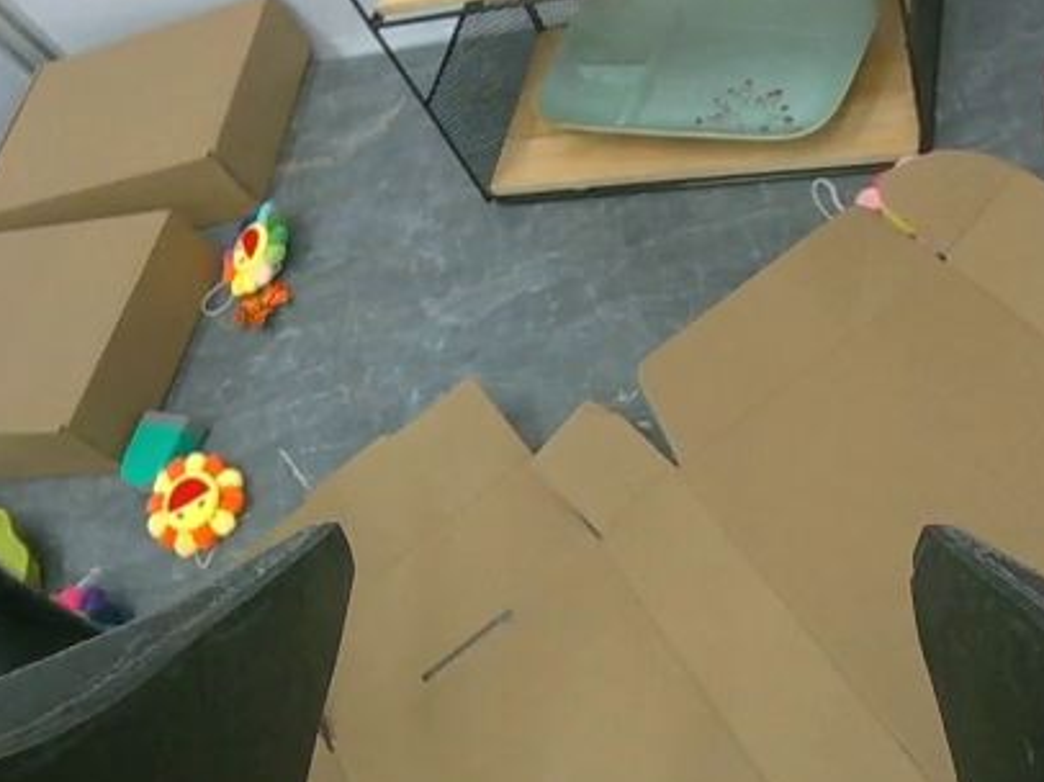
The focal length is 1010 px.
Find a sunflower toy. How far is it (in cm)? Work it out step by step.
Position in the image: (196, 500)
Edge pixels: (159, 539), (230, 468)
Size in the image = √((230 − 159)² + (539 − 468)²) = 100 px
True size ≈ 6.2 cm
Depth = focal length × true size / size in the image = 1010 × 6.2 / 100 = 62.6 cm
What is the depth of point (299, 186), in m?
0.785
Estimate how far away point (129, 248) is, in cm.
71.8
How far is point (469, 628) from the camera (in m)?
0.540
